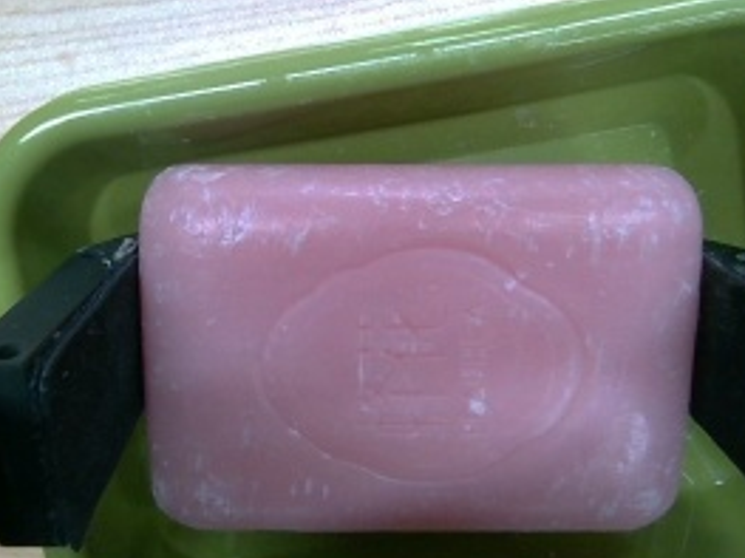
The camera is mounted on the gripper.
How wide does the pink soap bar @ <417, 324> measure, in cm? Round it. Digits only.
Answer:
5
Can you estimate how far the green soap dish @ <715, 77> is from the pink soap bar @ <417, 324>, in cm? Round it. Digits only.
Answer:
7
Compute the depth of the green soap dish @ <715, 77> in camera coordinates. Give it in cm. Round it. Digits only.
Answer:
10
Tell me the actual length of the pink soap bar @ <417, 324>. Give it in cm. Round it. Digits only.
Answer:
7
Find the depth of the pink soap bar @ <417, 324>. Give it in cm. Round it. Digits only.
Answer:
7
